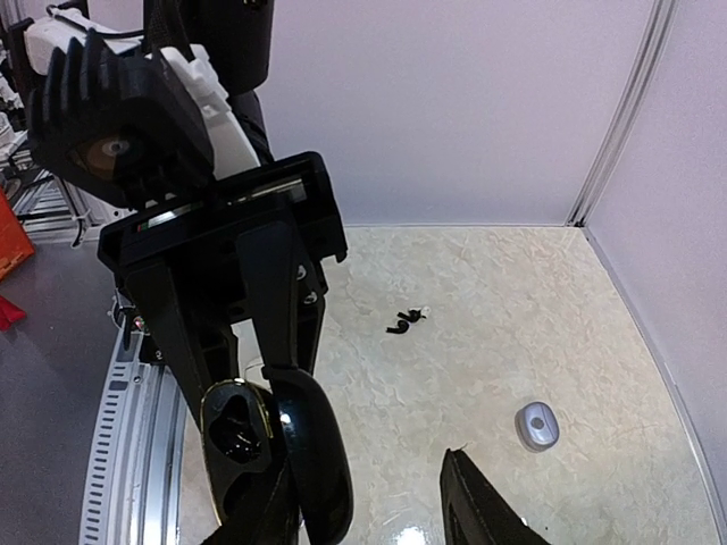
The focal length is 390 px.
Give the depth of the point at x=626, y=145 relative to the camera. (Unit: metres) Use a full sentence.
Looking through the camera, the point at x=626, y=145 is about 0.590 metres away.

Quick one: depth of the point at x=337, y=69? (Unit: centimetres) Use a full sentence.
The estimated depth of the point at x=337, y=69 from the camera is 50.4 centimetres.

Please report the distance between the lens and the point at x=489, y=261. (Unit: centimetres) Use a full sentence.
The estimated depth of the point at x=489, y=261 from the camera is 63.0 centimetres.

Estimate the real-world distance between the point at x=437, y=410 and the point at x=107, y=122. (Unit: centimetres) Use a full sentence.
The direct distance between the point at x=437, y=410 and the point at x=107, y=122 works out to 45.8 centimetres.

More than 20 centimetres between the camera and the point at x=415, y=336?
yes

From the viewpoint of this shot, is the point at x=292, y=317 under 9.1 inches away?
yes

